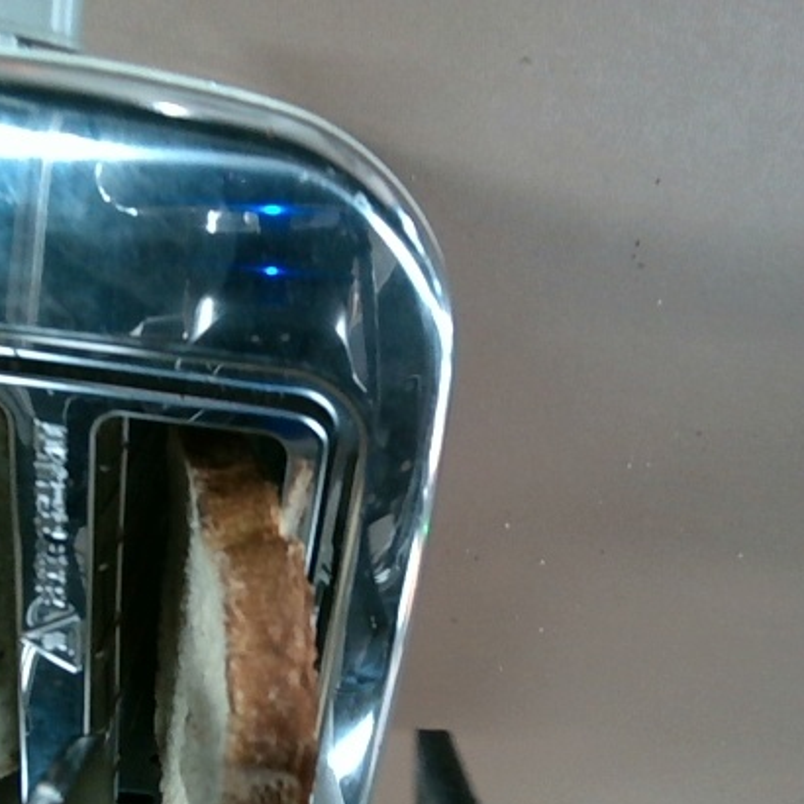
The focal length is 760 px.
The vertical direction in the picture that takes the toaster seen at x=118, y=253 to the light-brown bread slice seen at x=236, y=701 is down.
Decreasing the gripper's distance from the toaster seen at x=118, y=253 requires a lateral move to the left.
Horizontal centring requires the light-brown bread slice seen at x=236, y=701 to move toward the right.
